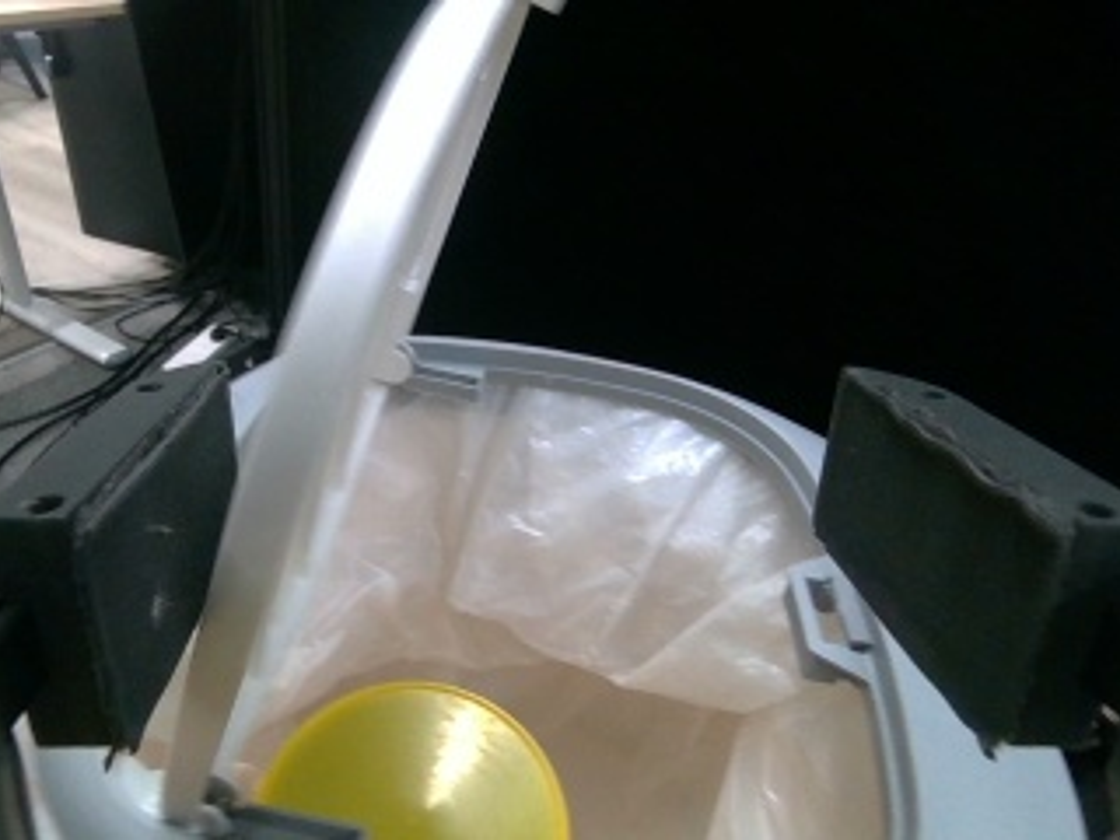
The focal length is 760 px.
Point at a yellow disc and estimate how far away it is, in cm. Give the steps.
Position in the image: (414, 761)
Edges: (274, 761), (547, 761)
Size in the image = 547 - 274 = 273 px
Physical size ≈ 6.3 cm
Depth = focal length · physical size / size in the image = 760 · 6.3 / 273 = 17.5 cm
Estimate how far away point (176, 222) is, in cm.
165.6
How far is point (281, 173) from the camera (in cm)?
134.3
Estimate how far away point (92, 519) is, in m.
0.07
